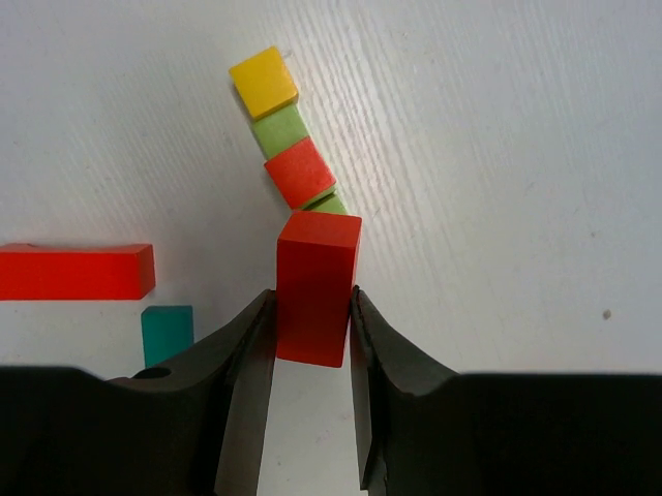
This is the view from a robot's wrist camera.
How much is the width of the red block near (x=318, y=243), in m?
0.024 m.

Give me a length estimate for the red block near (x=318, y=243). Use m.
0.053 m.

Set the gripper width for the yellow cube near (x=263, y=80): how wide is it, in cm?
2.5 cm.

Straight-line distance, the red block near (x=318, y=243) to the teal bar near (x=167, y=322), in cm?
13.9 cm.

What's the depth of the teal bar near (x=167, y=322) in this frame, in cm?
22.4 cm.

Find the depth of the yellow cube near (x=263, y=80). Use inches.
7.4 in.

